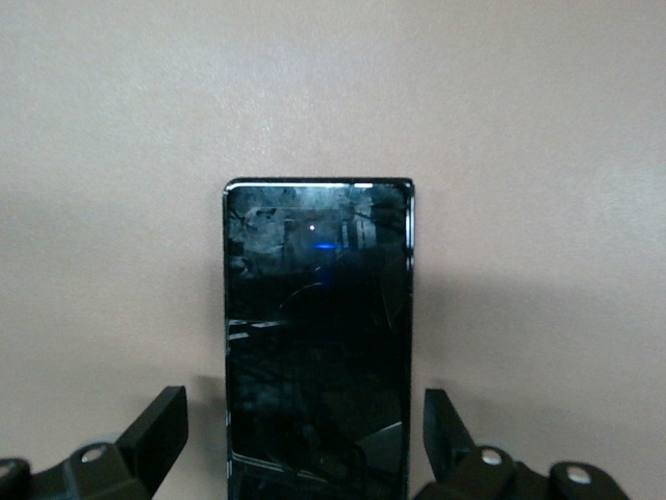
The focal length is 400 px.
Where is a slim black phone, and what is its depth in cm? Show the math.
Position in the image: (317, 344)
Edges: (225, 339), (411, 339)
Apparent span = 411 - 225 = 186 px
Real span: about 7.2 cm
Distance = focal length * real span / apparent span = 400 * 7.2 / 186 = 15.5 cm
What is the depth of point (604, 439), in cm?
17.1
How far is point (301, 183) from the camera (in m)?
0.15
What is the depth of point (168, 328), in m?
0.17
